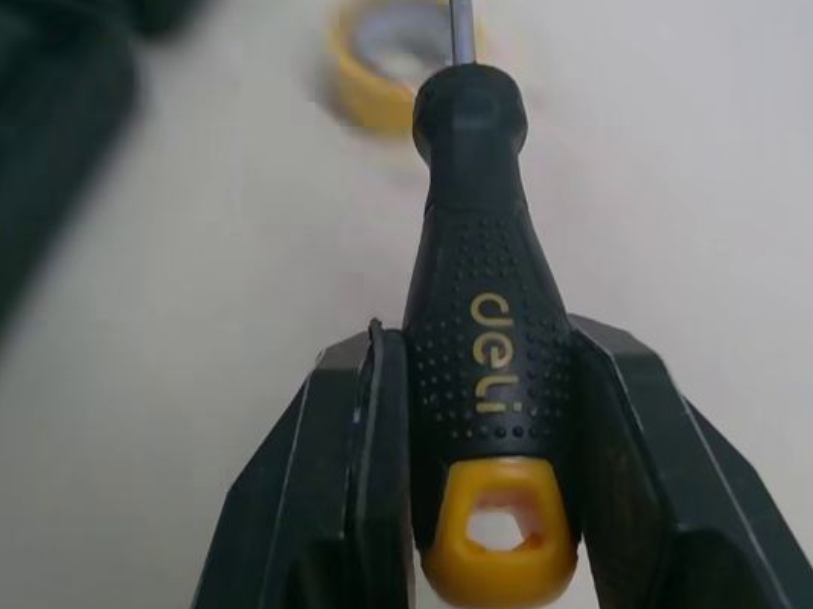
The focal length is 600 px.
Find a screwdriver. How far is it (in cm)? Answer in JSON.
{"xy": [486, 323], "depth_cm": 7.8}
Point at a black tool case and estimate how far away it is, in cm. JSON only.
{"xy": [49, 6], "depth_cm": 16.3}
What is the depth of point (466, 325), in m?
0.078
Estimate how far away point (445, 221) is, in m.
0.089
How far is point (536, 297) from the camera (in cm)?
8.1
